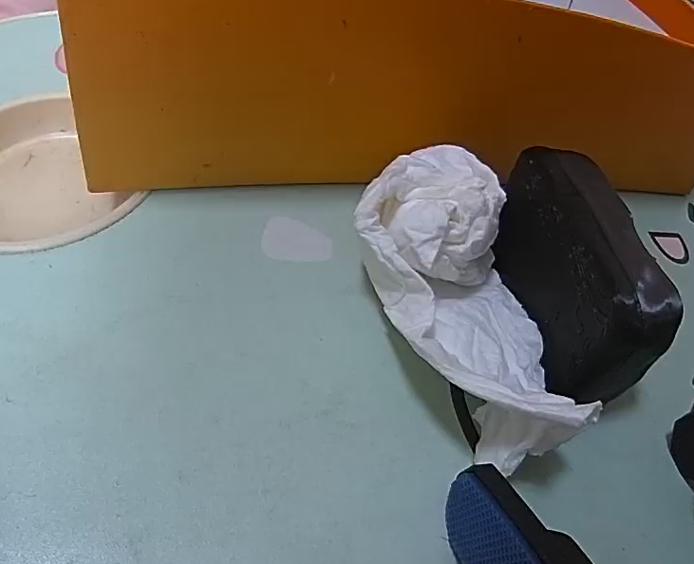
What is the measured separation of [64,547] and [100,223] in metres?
0.09

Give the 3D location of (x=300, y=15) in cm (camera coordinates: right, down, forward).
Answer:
(-0.8, -6.4, 13.0)

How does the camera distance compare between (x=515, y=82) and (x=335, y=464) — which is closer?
(x=335, y=464)

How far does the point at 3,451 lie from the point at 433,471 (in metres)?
0.09

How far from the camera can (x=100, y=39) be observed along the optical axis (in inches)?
4.76

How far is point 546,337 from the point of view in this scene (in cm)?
13.5

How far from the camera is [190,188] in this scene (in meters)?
0.17

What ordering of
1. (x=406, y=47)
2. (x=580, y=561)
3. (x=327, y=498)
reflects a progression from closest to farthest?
(x=580, y=561) < (x=327, y=498) < (x=406, y=47)

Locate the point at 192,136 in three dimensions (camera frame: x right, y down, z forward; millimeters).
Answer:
(-41, -40, 151)

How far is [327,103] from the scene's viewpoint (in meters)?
0.15

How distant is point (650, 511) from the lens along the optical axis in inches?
5.02

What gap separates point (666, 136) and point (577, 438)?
0.405 feet

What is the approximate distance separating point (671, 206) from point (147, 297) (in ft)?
0.68

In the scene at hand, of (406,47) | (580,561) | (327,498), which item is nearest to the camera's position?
(580,561)

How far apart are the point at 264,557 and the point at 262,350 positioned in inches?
1.93

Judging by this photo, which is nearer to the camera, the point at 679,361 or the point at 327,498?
the point at 327,498

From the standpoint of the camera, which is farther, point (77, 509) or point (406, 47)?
point (406, 47)

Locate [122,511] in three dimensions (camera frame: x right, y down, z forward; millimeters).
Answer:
(-42, 45, 102)

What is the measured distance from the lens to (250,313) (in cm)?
14.1

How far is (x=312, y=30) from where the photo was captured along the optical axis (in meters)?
0.14

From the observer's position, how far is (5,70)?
196 mm

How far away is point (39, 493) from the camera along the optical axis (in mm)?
100

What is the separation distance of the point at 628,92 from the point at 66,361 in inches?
7.27
